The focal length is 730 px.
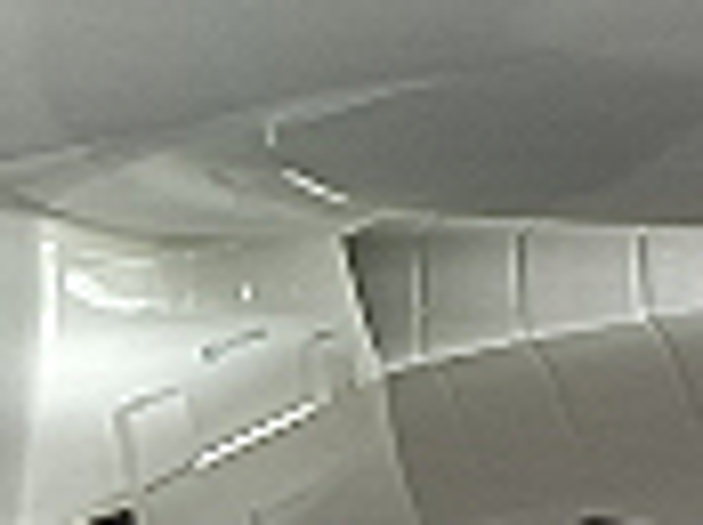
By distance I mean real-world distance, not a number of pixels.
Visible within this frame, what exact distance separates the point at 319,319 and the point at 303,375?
0.04 metres

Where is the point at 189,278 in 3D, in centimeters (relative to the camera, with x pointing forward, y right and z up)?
(37.5, -8.6, -0.8)

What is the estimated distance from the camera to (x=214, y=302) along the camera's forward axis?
1.289 ft

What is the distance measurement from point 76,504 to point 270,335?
0.16 m

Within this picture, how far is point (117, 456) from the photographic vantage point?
32.8cm

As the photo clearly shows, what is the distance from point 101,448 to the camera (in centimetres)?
32.1

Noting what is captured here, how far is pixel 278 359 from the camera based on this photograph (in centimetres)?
43.9

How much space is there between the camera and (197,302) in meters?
0.38

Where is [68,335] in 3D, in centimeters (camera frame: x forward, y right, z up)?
(31.3, -12.8, -3.3)

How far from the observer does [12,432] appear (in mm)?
295

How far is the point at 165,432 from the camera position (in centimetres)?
35.4

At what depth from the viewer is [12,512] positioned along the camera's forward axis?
28.9cm

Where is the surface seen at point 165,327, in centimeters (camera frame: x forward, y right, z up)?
(36.2, -9.6, -3.3)

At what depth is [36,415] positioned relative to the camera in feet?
0.98
